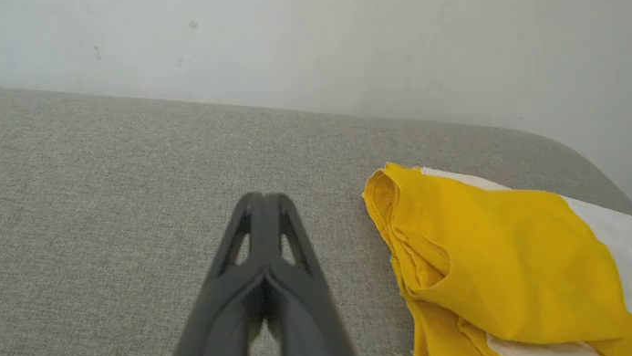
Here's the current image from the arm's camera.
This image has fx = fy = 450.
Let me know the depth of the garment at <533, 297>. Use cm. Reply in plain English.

25.4 cm, roughly.

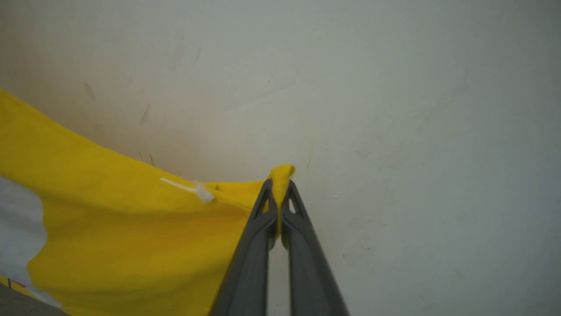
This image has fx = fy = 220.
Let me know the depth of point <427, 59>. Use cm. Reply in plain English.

16.8 cm, roughly.

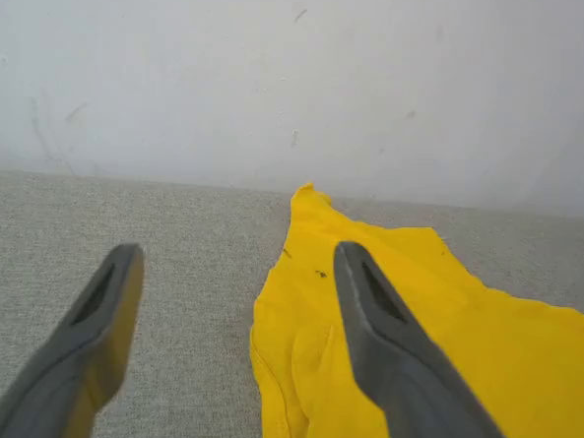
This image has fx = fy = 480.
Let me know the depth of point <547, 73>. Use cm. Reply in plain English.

55.2 cm, roughly.

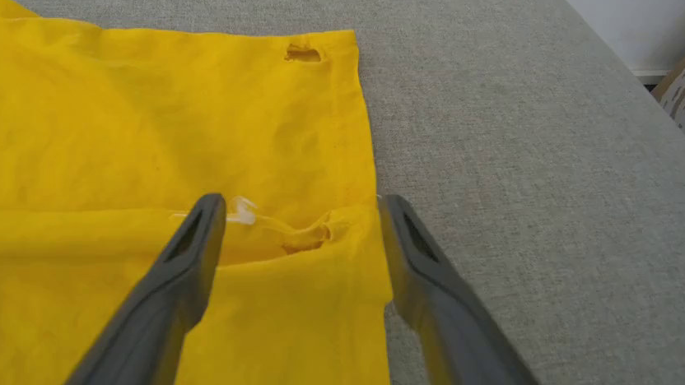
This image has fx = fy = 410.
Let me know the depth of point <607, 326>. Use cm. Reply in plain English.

18.2 cm, roughly.

